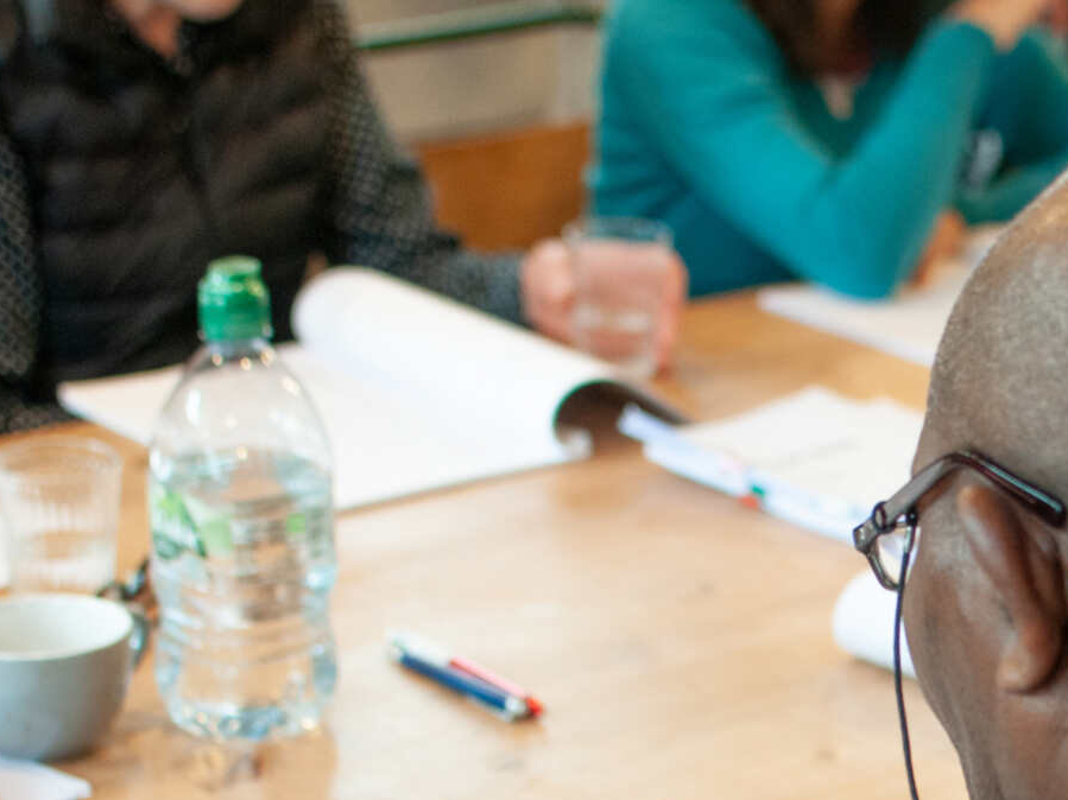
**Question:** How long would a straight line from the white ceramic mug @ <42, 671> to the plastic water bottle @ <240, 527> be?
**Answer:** 0.18 m

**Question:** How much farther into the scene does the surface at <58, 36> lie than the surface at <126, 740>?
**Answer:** 0.55 m

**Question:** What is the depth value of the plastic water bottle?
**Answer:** 1.56 m

